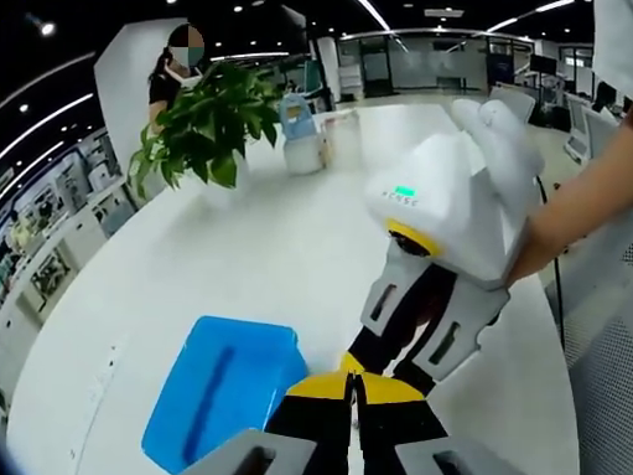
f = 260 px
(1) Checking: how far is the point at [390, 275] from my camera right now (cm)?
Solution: 16.4 centimeters
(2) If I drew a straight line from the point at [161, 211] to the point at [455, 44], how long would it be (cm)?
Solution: 648.5 centimeters
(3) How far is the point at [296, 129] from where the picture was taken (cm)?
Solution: 59.7 centimeters
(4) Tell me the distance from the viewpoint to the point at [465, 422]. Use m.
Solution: 0.152 meters
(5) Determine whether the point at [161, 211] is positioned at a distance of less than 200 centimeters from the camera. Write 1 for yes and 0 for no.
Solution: 1
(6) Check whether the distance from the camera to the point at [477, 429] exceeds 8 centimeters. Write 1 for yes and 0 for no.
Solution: 1
